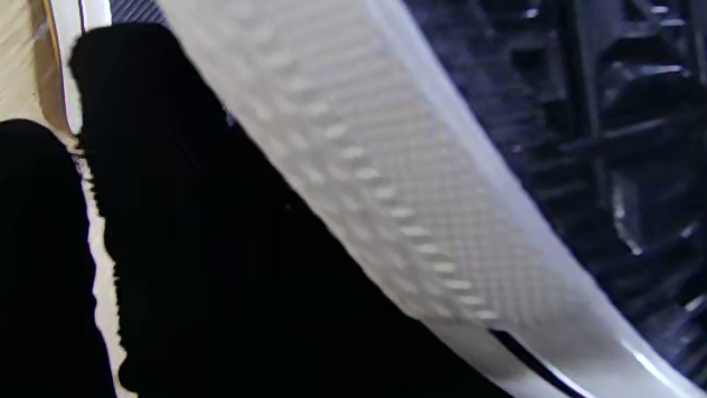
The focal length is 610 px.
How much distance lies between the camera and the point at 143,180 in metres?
0.071

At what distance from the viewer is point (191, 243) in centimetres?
7.0

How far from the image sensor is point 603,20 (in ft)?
0.210

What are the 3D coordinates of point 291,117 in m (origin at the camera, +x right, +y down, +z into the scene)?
(-0.006, -0.008, 0.057)

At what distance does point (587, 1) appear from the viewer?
0.206 ft

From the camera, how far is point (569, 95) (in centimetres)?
6.4

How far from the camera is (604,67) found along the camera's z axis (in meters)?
0.065

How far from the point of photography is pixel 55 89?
259 millimetres

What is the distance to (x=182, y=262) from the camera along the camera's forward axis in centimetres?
7.0

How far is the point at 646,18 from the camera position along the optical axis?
6.7 centimetres
